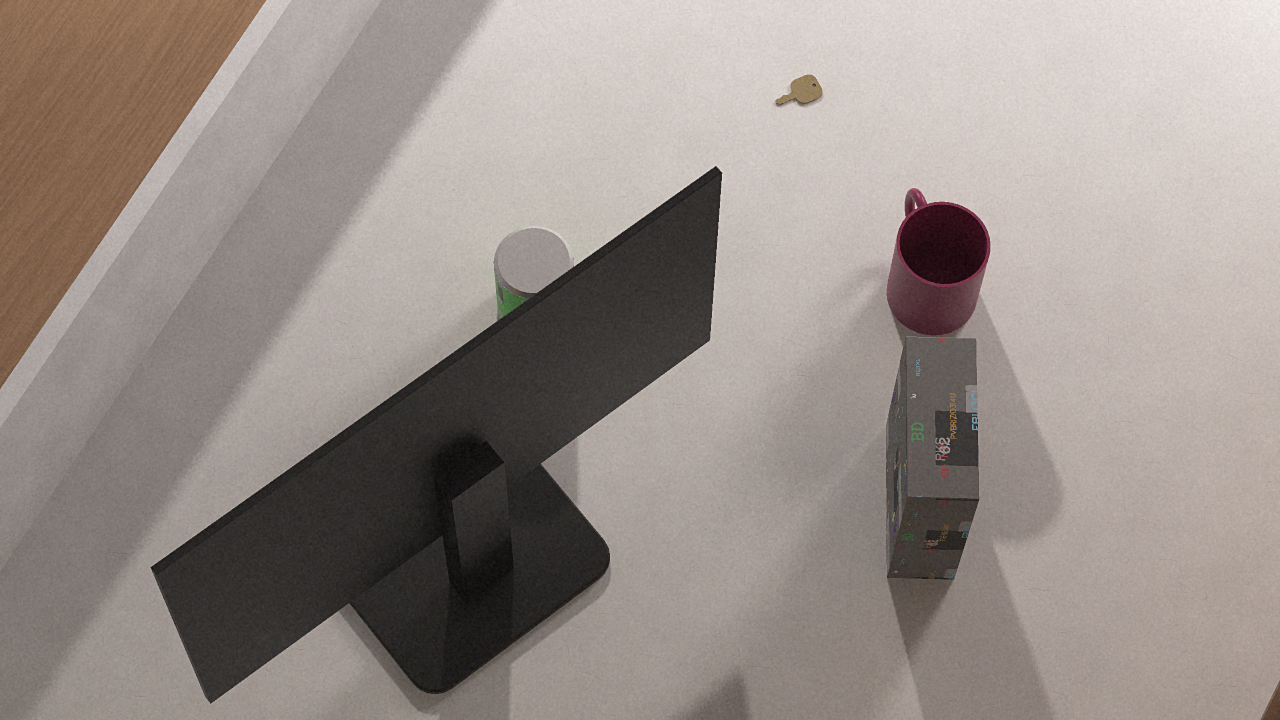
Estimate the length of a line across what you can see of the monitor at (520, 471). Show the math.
Actual span ≈ 55.0 cm
Opposite edges: (205, 696), (709, 337)
Apparent span = √((709 - 205)² + (696 - 337)²) = 619 px
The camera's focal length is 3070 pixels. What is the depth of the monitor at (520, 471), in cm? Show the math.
Depth = focal length × actual span / apparent span = 3070 × 55.0 / 619 = 272.8 cm
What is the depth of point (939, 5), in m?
3.062
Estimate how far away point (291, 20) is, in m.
2.849
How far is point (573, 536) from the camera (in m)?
2.830
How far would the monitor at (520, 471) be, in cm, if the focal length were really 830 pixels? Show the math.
Depth = focal length × actual span / apparent span = 830 × 55.0 / 619 = 73.7 cm
